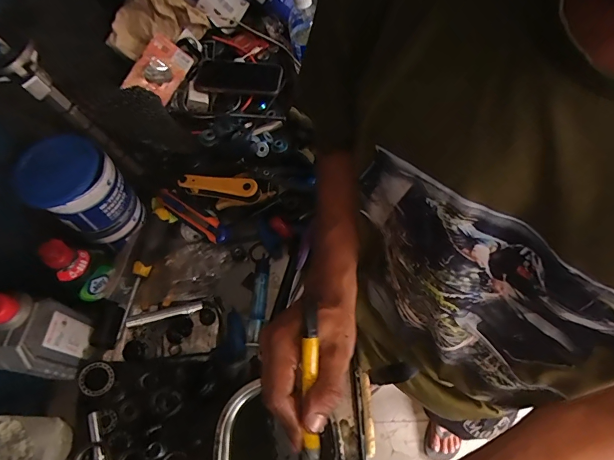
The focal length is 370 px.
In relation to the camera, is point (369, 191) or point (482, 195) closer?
point (482, 195)

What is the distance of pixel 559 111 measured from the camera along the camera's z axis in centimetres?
16.7

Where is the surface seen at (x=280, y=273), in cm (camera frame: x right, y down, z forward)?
(-4.2, 6.8, 58.3)

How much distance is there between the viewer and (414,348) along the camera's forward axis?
15.82 inches

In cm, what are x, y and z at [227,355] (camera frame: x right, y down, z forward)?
(-11.0, 17.5, 52.1)

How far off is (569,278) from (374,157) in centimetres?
14.3

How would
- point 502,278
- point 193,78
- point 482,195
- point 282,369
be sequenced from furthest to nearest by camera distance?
point 193,78 → point 282,369 → point 502,278 → point 482,195

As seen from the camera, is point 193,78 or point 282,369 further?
point 193,78

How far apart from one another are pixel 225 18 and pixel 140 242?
46.8 cm

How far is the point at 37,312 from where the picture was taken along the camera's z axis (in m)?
0.420

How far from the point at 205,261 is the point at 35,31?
0.402m

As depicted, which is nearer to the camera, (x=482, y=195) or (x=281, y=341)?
(x=482, y=195)

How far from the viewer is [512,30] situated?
0.549ft

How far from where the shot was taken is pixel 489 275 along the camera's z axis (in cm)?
25.9

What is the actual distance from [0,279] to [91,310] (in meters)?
0.119

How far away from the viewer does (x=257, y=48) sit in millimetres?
720

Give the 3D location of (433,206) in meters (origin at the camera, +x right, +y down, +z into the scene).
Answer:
(0.082, -0.015, 0.243)

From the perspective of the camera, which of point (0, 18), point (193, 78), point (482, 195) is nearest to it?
point (482, 195)

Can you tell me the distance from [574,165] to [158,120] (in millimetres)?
521

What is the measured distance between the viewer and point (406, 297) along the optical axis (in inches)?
13.57

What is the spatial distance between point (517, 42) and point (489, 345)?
24.0cm

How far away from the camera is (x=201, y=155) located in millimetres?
626

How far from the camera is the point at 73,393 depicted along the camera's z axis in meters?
0.515
